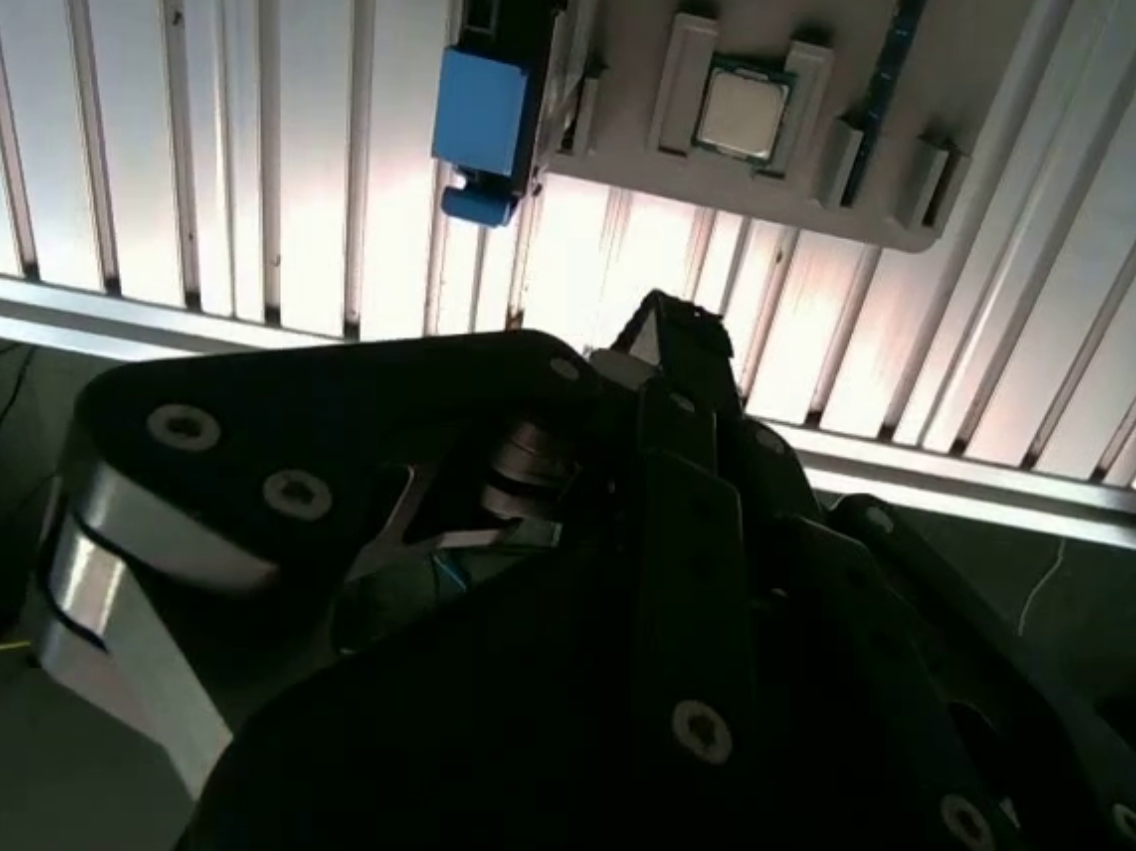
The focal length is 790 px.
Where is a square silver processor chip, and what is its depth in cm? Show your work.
Location: (743, 108)
Edges: (731, 153), (752, 72)
Size in pixels = sqrt((752 - 731)^2 + (153 - 72)^2) = 84 px
Physical size: about 3.2 cm
Distance = focal length * physical size / size in pixels = 790 * 3.2 / 84 = 30.1 cm
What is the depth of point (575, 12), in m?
0.214
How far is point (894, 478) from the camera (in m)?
0.427
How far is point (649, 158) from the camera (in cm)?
34.1
